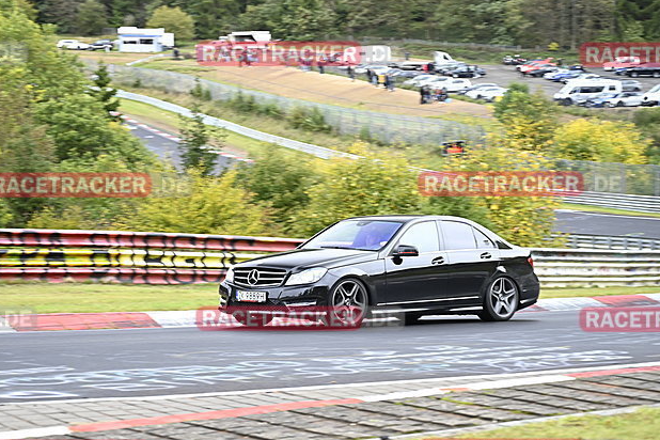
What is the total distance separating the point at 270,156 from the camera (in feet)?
103

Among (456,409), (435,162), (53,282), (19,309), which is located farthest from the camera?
(435,162)

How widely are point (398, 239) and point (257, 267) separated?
2186mm

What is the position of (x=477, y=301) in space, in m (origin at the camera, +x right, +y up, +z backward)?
(2.21, -1.22, -15.65)

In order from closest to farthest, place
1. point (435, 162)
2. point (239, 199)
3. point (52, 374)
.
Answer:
1. point (52, 374)
2. point (239, 199)
3. point (435, 162)

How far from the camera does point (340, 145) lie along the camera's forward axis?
63221mm

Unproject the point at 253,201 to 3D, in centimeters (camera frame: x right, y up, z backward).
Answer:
(-223, 55, -3046)

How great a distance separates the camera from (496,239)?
53.4 ft

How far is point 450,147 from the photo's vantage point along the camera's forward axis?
33.4 m

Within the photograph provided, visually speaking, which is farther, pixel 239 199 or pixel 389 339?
pixel 239 199

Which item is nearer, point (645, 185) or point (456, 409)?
point (456, 409)

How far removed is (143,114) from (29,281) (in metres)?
56.1

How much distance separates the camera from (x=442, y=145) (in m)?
58.4

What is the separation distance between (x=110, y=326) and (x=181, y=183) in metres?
12.9

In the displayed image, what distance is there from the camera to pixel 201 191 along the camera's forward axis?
83.1 ft

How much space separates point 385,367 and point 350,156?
2016 centimetres

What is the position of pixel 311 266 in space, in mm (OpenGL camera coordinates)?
(-246, -609, -13699)

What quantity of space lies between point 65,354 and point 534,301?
27.6 feet

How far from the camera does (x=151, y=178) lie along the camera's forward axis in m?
30.2

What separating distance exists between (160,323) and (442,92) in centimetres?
6651

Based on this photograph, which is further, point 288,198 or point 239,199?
point 288,198

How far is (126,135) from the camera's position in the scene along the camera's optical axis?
47.7 metres

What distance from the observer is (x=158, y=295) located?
60.7ft
